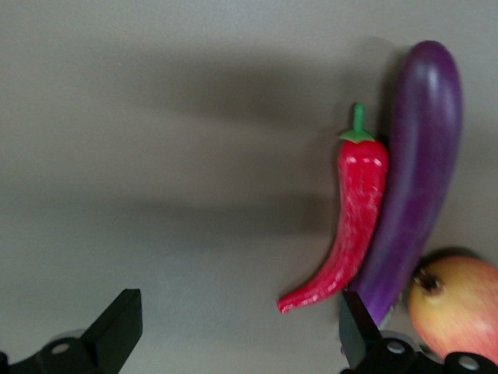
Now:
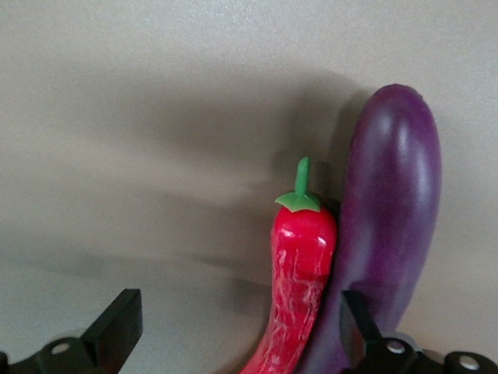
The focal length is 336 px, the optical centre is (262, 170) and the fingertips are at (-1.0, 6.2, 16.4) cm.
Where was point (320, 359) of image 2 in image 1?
[382, 251]
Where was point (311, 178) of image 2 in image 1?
[364, 118]
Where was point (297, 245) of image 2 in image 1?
[362, 166]
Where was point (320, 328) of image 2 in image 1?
[380, 228]
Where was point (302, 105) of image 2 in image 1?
[353, 64]
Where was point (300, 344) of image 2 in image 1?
[366, 242]
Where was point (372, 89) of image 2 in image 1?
[405, 46]
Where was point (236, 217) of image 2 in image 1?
[308, 155]
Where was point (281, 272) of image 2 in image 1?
[350, 188]
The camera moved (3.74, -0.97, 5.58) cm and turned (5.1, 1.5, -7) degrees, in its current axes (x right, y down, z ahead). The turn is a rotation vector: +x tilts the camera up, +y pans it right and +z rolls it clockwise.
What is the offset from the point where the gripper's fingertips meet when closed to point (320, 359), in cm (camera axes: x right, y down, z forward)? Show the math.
In image 1: (382, 251)
Lens distortion: small
Without the rotation = (382, 251) rotated by (-5.1, -1.5, 7) degrees = (363, 296)
Shift in y = 296 − 359 = -63 px
Pixels from centre = 296 − 170 = 126 px
Depth = (focal length × move down − pixels from centre × move ahead) / shift = (336 × (-0.97) − 126 × 5.58) / (-63) = (-325.92 − 703.08) / (-63) = -1029 / (-63) = 16.3 cm
Right of the camera = (x − centre x) × depth / focal length = (320 − 262) × 16.3 / 336 = 2.8 cm
Down from the camera = (y − centre y) × depth / focal length = (359 − 170) × 16.3 / 336 = 9.2 cm
From the fingertips = (right, down, depth) − fingertips = (2.8, 9.2, 16.3) − (-1.0, 6.2, 16.4) = (3.8, 3.0, -0.1) cm
If I closed now, would that point be between the fingertips? no
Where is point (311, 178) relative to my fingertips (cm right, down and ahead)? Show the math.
In image 1: (364, 118)
Lens distortion: small
Without the rotation = (364, 118) rotated by (-5.1, -1.5, 7) degrees = (357, 161)
Shift in x = 357 − 311 = 46 px
Pixels from centre = 357 − 262 = 95 px
Depth = (focal length × move right − pixels from centre × move ahead) / shift = (336 × 3.74 − 95 × 5.58) / 46 = (1256.64 − 530.1) / 46 = 726.54 / 46 = 15.8 cm
Right of the camera = (x − centre x) × depth / focal length = (311 − 262) × 15.8 / 336 = 2.3 cm
Down from the camera = (y − centre y) × depth / focal length = (178 − 170) × 15.8 / 336 = 0.4 cm
From the fingertips = (right, down, depth) − fingertips = (2.3, 0.4, 15.8) − (-1.0, 6.2, 16.4) = (3.3, -5.8, -0.6) cm
If I closed now, would that point be between the fingertips? no
